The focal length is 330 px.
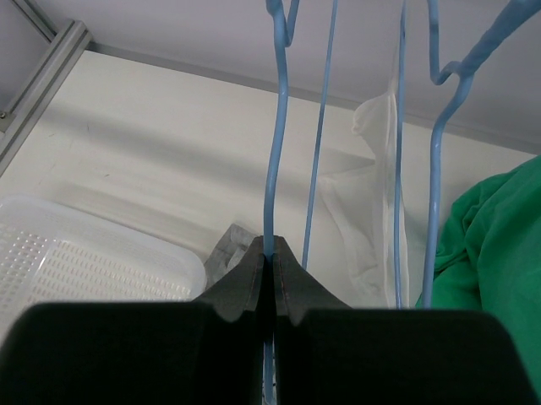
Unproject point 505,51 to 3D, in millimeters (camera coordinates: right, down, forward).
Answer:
(323, -214, 450)

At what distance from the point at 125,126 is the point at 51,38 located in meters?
0.324

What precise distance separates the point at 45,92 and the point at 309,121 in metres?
0.540

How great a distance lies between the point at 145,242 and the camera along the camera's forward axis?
0.442 meters

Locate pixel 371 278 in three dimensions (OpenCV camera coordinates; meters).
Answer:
(0.151, 0.108, 0.496)

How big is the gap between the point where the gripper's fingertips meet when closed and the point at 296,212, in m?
0.403

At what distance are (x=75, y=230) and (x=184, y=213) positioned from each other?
0.563 ft

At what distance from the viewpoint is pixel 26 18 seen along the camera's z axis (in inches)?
27.06

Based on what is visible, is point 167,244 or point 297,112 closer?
point 167,244

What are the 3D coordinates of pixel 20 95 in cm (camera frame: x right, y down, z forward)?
(-49.0, -21.7, 63.8)

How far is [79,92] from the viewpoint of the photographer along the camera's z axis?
67.8cm

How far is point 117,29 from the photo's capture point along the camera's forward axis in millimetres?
674

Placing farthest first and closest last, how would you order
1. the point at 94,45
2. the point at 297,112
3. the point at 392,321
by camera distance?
1. the point at 94,45
2. the point at 297,112
3. the point at 392,321

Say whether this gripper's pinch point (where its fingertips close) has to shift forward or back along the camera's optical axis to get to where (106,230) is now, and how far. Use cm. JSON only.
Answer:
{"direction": "forward", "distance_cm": 30.3}

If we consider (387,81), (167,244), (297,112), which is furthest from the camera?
(297,112)

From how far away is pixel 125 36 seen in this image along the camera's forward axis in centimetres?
68.5

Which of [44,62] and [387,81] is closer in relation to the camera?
[387,81]

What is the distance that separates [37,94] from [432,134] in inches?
29.31

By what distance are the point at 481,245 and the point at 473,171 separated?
0.625 ft

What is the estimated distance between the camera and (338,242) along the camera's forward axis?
527mm

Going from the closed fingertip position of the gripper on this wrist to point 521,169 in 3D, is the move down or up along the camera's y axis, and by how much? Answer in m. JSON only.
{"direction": "up", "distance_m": 0.056}

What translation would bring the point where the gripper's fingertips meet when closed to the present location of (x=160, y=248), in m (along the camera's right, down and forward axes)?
(-0.147, 0.038, 0.289)

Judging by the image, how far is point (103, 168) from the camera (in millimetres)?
609

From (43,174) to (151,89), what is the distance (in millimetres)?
263

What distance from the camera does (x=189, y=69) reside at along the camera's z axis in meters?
0.686

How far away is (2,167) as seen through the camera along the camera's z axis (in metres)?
0.620

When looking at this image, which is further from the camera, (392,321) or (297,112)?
(297,112)
